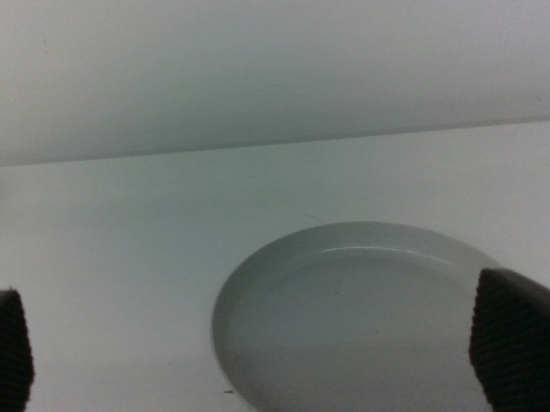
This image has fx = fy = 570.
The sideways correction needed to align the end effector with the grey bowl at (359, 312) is 7.5 cm right.
